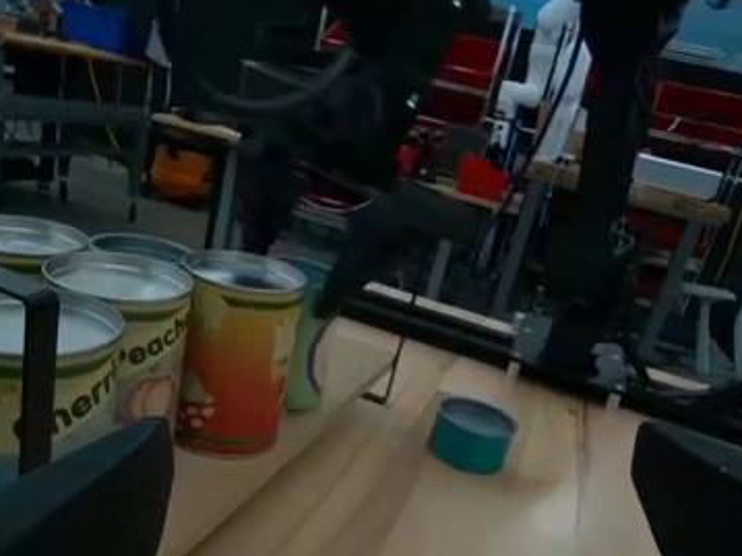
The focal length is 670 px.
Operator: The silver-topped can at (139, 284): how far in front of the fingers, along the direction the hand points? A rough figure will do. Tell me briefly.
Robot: 0.21 metres more.
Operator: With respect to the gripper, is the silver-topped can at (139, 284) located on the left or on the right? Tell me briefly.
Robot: Left, no doubt.
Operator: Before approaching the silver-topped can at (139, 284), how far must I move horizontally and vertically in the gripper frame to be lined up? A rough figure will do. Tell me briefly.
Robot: Shift 0.12 metres left and 0.03 metres down.
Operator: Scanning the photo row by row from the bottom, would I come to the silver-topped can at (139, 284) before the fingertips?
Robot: No.
